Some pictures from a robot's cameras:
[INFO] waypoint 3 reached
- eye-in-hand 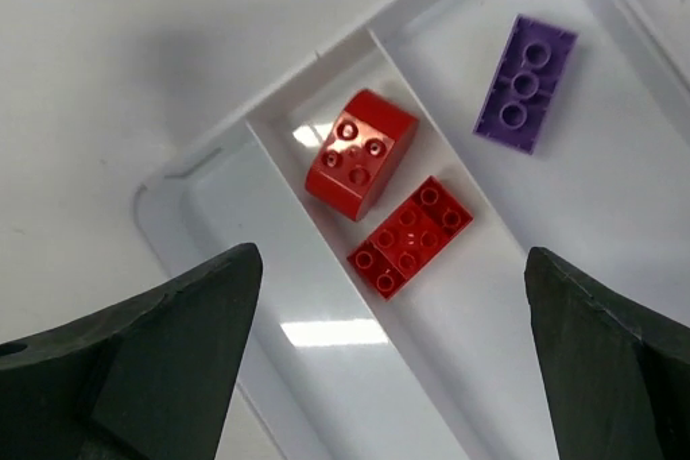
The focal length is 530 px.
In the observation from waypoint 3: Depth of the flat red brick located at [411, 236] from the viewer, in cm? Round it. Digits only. 27
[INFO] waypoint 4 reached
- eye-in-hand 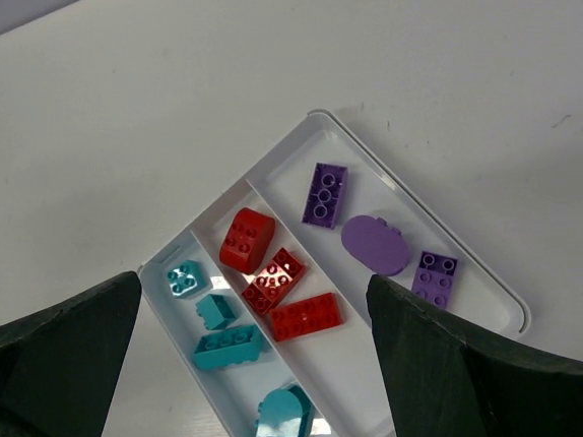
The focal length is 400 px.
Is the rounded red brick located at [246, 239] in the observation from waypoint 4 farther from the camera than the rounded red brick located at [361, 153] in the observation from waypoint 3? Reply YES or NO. YES
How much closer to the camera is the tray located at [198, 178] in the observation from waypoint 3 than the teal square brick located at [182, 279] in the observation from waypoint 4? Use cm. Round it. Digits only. 12
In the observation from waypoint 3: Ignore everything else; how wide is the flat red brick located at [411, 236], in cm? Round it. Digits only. 3
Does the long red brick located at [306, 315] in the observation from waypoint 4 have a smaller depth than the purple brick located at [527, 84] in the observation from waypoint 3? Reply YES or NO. NO
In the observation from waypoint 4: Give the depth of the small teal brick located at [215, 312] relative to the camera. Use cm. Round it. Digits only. 39
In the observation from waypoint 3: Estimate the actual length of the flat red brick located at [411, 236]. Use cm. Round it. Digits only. 6
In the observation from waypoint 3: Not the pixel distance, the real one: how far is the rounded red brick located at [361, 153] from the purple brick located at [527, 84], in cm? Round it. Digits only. 9
